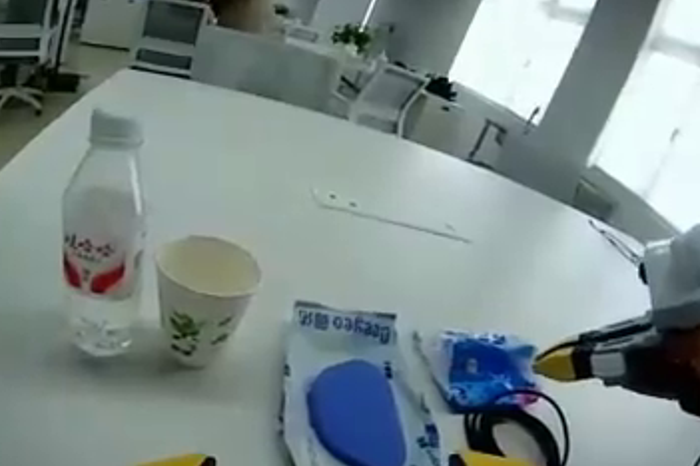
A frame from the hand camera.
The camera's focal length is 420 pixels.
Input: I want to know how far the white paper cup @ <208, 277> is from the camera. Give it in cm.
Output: 30.3 cm
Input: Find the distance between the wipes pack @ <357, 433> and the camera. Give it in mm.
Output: 296 mm
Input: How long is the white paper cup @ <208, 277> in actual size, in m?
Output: 0.088 m
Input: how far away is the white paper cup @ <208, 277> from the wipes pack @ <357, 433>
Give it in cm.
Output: 16.0 cm
